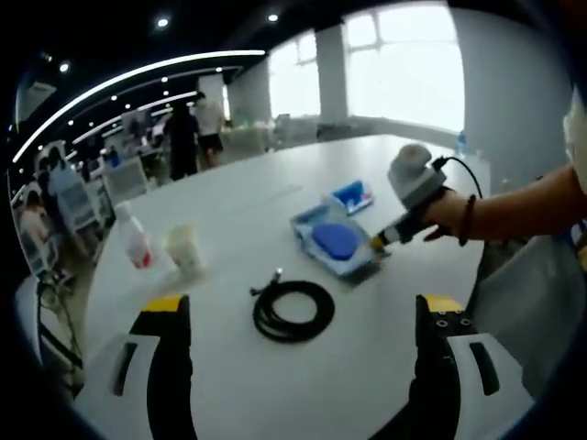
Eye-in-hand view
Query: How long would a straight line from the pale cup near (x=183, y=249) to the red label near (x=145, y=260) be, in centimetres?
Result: 7.7 centimetres
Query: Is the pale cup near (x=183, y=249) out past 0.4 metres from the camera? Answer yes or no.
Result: No
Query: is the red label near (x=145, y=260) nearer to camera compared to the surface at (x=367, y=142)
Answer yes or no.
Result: Yes
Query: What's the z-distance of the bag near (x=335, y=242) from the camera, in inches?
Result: 14.4 inches
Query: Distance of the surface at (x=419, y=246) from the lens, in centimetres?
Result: 34.5 centimetres
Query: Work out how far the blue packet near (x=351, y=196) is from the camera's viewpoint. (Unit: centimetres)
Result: 51.2 centimetres
